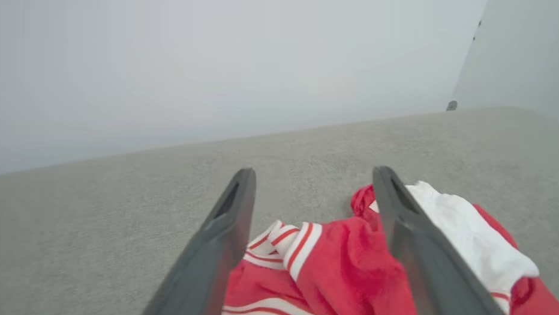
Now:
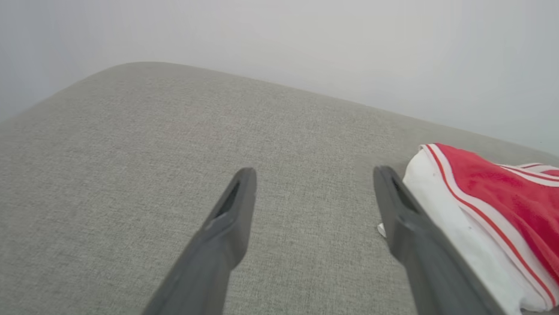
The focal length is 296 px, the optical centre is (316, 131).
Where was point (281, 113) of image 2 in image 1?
[123, 222]
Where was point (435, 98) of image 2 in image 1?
[312, 103]
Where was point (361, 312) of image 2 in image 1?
out of view
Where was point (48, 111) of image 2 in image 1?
out of view
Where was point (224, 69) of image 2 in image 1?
[62, 155]
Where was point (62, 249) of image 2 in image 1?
out of view
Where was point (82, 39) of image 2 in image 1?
out of view
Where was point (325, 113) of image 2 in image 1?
[181, 195]
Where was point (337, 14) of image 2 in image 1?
[171, 55]
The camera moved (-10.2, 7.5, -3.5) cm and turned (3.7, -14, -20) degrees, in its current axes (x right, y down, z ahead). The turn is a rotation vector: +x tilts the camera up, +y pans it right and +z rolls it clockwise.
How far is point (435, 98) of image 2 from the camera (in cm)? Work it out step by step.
Match in image 1: (312, 103)
Lens distortion: small
Corrected for the turn = (312, 103) rotated by (-3.7, 14, 20) degrees = (391, 134)
Disparity in x = 391 − 435 = -44 px
Pixels from centre = 391 − 316 = 75 px
Depth = (focal length × move right − pixels from centre × move ahead) / disparity = (296 × (-10.2) − 75 × (-3.5)) / (-44) = (-3019.2 − (-262.5)) / (-44) = -2756.7 / (-44) = 62.7 cm
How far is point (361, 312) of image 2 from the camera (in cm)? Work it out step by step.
Match in image 1: out of view, so can't triangulate
Estimated depth ≈ 19.2 cm
